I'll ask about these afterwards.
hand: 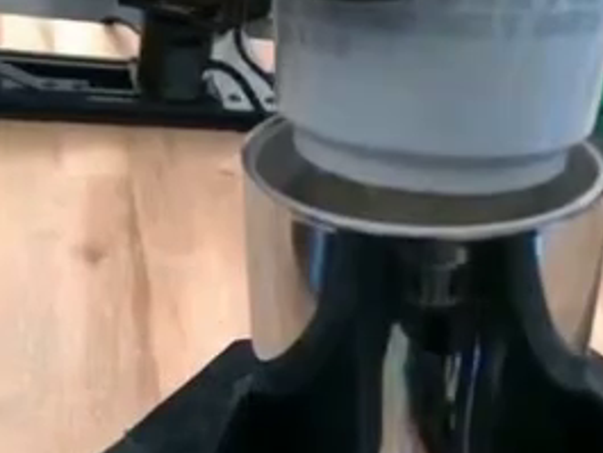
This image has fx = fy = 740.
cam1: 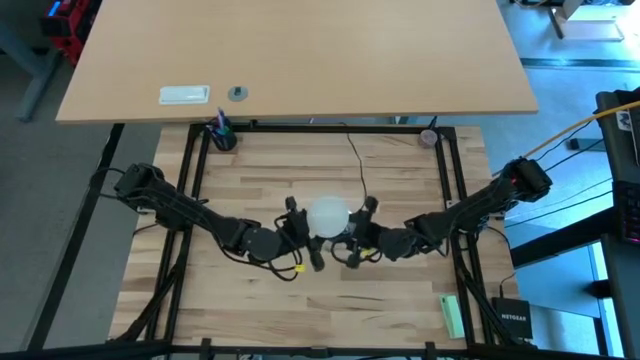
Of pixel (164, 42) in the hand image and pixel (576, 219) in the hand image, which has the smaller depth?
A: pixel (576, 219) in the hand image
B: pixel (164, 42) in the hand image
A
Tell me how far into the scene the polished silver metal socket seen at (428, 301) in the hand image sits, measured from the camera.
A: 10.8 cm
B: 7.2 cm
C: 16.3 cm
B
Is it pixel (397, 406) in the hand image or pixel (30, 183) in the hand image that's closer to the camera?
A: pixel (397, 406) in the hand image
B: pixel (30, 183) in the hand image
A
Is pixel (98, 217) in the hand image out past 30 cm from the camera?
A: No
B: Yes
B
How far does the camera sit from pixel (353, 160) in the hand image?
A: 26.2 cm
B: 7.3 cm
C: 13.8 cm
B
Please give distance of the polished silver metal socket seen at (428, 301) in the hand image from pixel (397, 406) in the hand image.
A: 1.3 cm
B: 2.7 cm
A
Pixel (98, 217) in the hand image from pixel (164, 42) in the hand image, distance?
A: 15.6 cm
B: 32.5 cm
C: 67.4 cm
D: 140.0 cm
A
